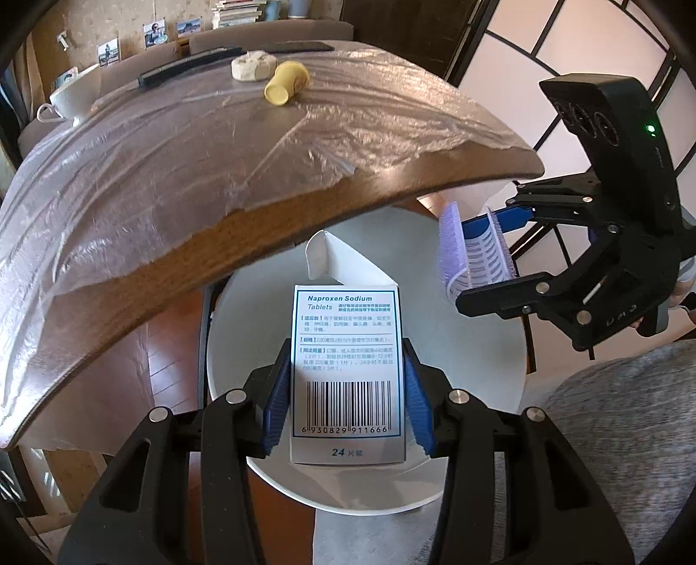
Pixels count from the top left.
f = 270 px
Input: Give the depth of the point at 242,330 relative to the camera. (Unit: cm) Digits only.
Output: 18.6
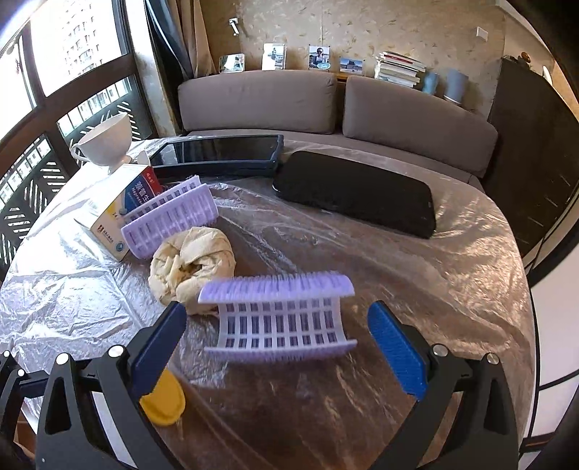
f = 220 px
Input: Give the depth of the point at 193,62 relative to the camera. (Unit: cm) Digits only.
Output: 91.2
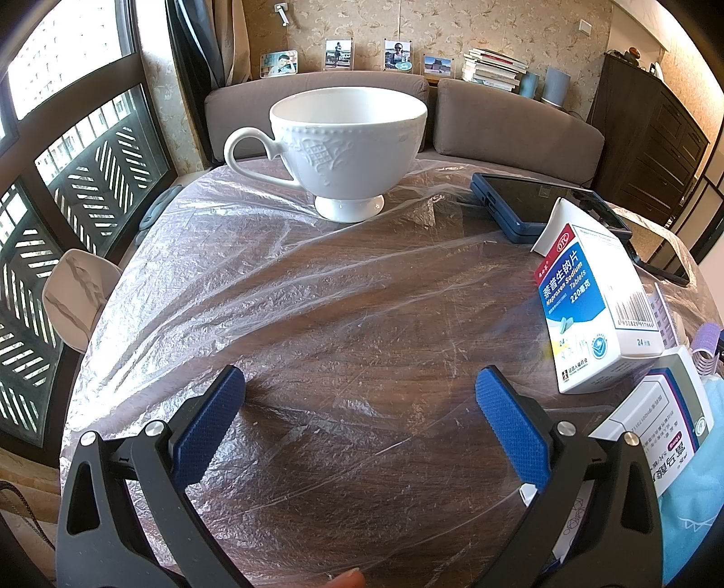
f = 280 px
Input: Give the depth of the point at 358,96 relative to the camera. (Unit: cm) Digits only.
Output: 14.2
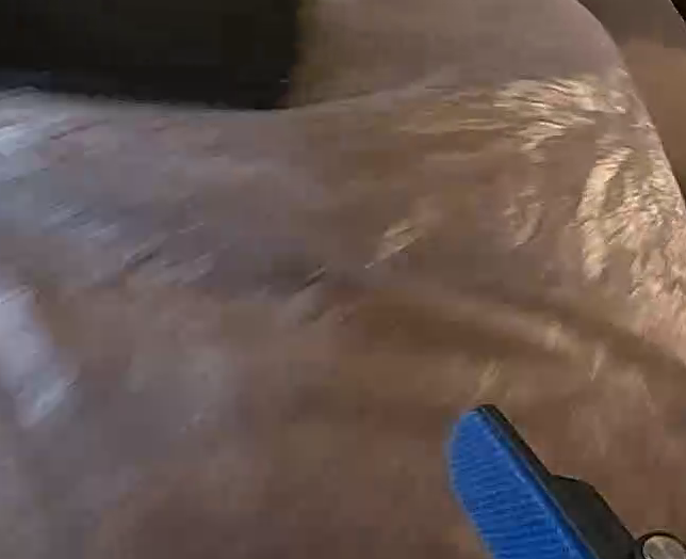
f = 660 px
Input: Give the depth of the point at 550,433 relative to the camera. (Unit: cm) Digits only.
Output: 16.2
